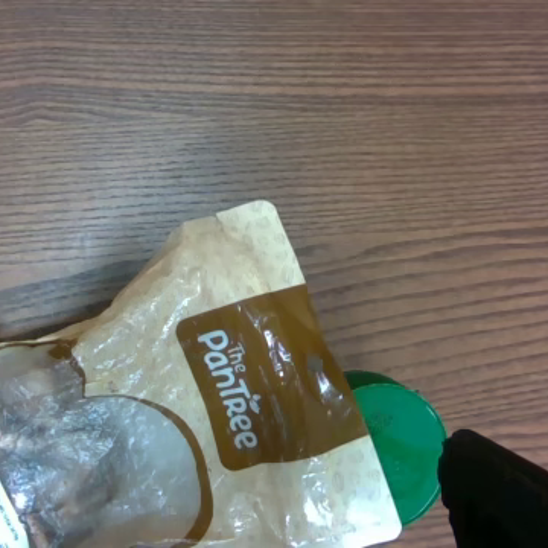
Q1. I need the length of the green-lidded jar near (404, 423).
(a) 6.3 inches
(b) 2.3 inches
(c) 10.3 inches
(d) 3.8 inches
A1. (b)

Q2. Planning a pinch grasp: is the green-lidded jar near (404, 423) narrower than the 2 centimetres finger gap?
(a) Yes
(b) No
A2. (b)

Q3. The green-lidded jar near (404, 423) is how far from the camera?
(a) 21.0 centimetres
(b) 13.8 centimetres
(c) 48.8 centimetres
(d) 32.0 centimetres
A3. (a)

